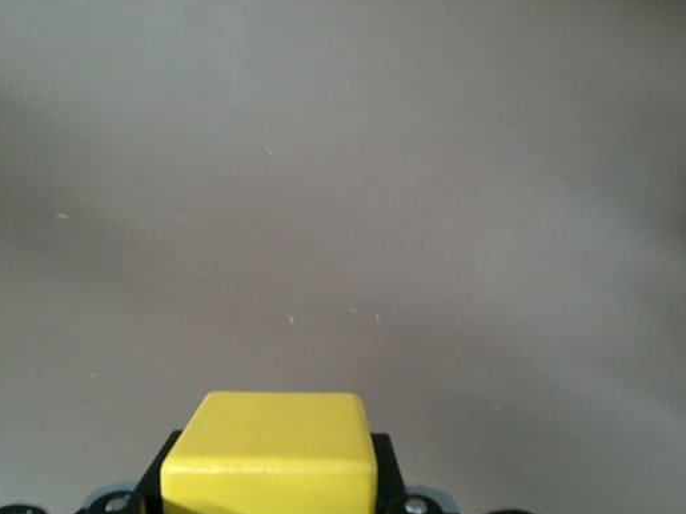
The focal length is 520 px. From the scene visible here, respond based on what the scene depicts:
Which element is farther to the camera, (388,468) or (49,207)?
(49,207)

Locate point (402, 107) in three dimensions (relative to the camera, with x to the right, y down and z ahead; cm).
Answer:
(4.7, -11.9, 41.6)

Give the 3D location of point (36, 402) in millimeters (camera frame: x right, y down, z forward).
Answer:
(-292, 139, 470)

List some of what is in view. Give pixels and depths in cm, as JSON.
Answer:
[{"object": "yellow block", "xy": [267, 484], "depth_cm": 12.1}]

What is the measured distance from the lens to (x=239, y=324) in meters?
0.450

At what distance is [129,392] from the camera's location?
1.523 feet

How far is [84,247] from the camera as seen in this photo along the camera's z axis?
1.457ft

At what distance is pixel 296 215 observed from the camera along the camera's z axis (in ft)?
1.420

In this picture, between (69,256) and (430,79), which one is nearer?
(430,79)

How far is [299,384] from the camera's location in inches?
17.98

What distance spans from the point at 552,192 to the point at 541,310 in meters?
0.098

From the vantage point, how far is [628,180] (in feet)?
1.373

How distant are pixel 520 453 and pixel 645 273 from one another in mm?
186

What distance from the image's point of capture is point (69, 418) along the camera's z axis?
471 millimetres

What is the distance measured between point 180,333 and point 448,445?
260 millimetres

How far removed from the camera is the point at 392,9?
405mm
